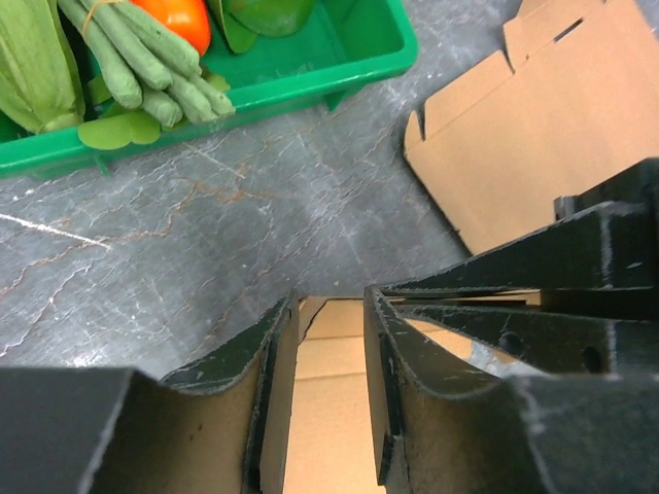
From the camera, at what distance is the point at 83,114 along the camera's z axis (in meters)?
0.20

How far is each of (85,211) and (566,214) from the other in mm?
245

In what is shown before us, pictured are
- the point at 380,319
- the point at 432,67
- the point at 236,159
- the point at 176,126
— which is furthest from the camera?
the point at 432,67

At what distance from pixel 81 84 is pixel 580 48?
442 mm

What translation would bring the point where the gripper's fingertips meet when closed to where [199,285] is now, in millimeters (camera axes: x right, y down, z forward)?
(-80, 3, 93)

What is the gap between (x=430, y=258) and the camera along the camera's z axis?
0.30 m

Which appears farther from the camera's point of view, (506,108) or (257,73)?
(506,108)

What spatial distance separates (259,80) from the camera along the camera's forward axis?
0.27 m

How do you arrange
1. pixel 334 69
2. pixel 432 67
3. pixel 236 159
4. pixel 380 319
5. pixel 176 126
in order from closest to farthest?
1. pixel 380 319
2. pixel 176 126
3. pixel 334 69
4. pixel 236 159
5. pixel 432 67

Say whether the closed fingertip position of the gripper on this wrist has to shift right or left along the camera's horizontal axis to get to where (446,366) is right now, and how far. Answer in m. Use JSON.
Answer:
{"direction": "right", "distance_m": 0.024}

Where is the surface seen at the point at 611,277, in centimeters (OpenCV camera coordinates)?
(6.5, 0.7, 9.4)

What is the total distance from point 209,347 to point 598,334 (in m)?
0.20

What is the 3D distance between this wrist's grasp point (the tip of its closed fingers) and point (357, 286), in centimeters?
13.2

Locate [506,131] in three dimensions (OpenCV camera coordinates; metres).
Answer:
(0.149, -0.102, 0.351)

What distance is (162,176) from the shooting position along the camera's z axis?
0.24 meters

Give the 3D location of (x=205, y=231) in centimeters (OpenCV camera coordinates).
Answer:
(-8.0, -1.0, 24.8)

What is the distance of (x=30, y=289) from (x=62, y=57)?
0.389 ft

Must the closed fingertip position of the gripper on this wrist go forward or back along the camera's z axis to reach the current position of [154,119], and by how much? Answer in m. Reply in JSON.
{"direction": "forward", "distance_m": 0.034}

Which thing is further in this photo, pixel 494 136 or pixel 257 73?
pixel 494 136

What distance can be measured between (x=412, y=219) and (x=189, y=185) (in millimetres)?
159

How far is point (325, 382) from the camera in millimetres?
258

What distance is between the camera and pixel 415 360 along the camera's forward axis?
83 millimetres

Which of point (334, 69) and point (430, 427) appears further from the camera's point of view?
point (334, 69)

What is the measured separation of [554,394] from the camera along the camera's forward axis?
3.3 cm

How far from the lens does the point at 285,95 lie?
8.43 inches

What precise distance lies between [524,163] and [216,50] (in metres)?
0.27

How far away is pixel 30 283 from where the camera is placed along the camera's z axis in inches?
8.30
